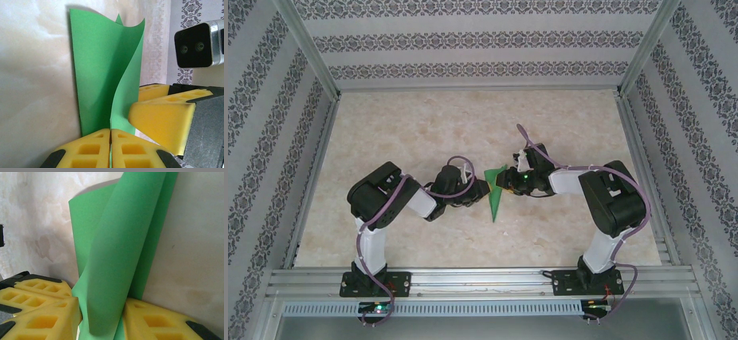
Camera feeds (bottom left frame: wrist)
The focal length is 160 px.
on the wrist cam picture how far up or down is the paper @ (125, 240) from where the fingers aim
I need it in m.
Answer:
0.045 up
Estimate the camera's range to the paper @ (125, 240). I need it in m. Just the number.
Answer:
0.066
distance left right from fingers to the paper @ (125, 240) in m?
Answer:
0.010 to the right
